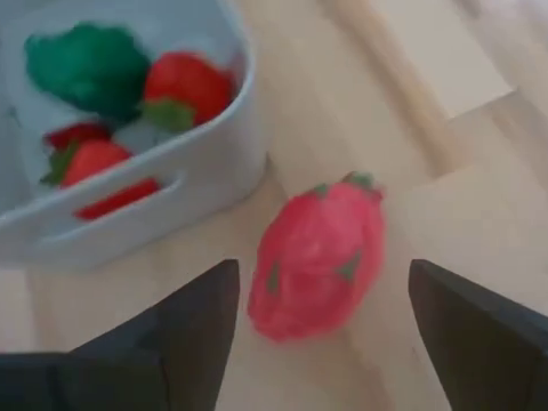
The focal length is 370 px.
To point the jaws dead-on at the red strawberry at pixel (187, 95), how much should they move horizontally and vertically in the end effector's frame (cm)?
left by 6.0 cm; up by 4.4 cm

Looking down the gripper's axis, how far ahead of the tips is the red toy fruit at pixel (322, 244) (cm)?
2.3 cm

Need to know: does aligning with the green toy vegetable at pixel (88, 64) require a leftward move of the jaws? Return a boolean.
true

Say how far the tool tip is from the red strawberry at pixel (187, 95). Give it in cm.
11.0 cm

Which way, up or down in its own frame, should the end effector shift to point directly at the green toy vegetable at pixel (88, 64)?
up

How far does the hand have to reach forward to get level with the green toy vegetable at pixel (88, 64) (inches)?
3.2 in

